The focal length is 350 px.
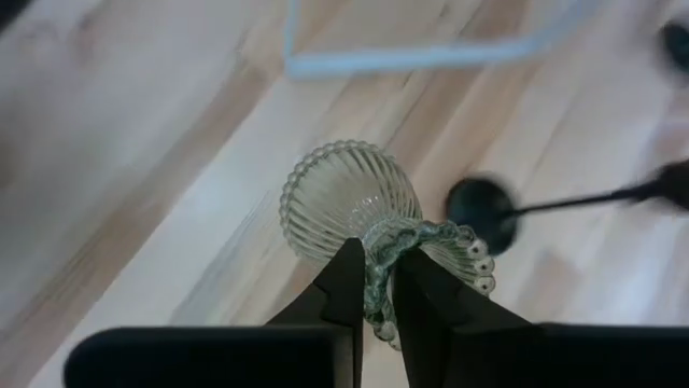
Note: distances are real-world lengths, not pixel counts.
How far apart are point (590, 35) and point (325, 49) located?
31.8cm

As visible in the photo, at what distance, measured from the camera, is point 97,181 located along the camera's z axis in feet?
0.830

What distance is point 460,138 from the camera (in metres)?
0.335

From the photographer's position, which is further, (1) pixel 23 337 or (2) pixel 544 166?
(2) pixel 544 166

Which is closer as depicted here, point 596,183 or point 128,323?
point 128,323

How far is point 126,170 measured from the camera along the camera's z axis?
0.259 meters

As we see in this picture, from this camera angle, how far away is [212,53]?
0.935ft

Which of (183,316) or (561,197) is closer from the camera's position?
(183,316)

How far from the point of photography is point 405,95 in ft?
1.071

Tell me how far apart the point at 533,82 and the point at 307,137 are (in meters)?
0.252

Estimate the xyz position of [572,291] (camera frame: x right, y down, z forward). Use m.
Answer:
(0.222, 0.093, 0.341)

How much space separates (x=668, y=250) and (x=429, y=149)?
0.299m

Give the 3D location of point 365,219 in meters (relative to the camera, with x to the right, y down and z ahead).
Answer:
(0.007, 0.009, 0.141)

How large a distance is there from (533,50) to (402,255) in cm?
38.1

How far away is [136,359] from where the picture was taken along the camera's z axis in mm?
36

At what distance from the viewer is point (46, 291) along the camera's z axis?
0.236 meters

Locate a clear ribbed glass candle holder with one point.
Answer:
(350, 199)

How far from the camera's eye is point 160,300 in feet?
0.828
